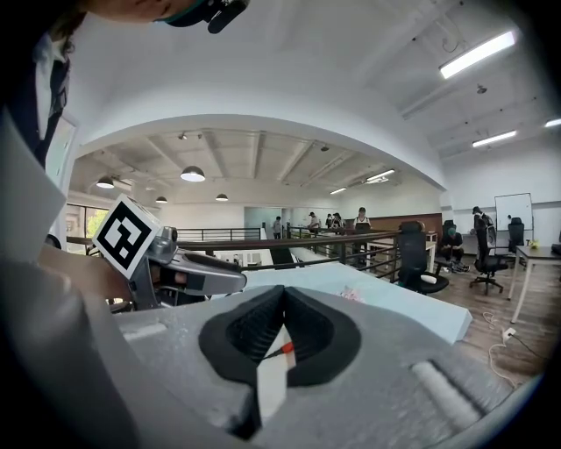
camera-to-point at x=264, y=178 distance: 545 cm
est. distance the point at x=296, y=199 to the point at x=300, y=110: 462 cm
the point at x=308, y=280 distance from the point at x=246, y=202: 511 cm
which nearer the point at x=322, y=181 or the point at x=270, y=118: the point at x=270, y=118
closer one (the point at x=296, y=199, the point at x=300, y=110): the point at x=300, y=110
